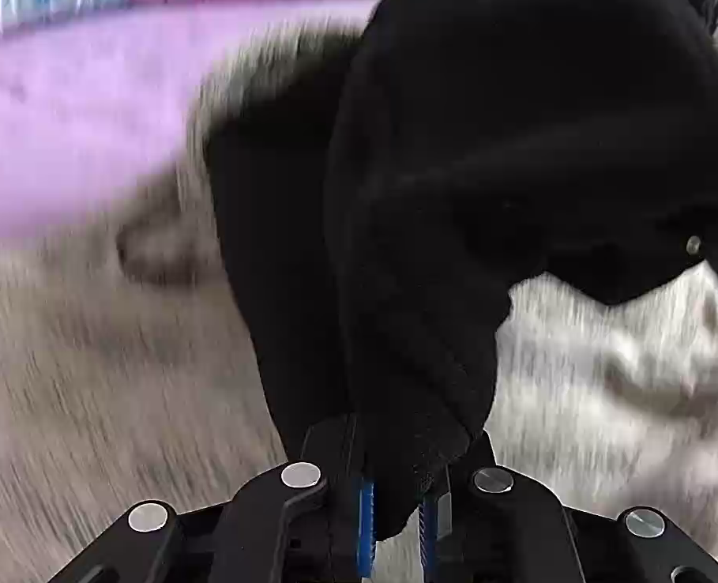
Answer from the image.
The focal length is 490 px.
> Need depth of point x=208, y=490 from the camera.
21.1 cm
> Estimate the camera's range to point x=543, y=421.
24.6 cm
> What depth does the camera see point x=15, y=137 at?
38.3 cm
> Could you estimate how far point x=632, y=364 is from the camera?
26.1 cm
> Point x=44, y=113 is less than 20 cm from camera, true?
Nope
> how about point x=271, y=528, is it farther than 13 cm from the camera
Nope
